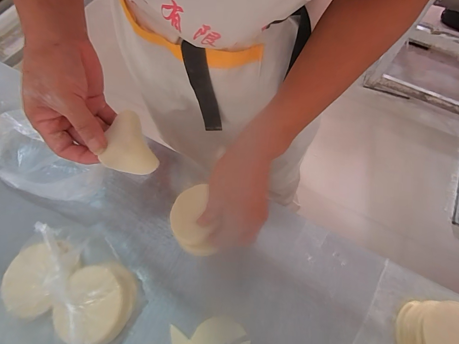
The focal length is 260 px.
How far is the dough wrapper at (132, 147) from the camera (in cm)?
32.1
